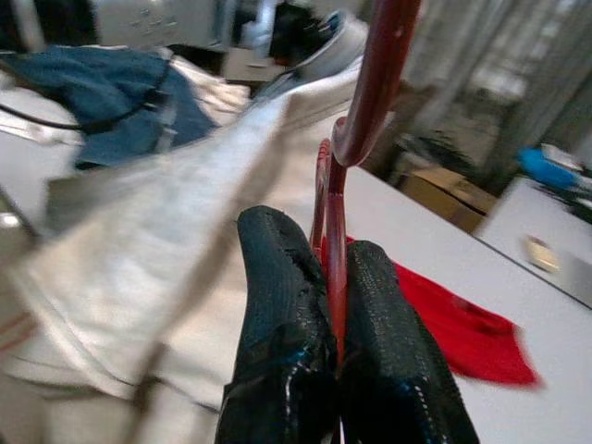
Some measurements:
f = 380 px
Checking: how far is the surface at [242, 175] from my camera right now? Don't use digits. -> Twenty-nine centimetres.
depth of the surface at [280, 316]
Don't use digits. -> Six centimetres.
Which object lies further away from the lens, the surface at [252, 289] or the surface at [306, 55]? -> The surface at [306, 55].
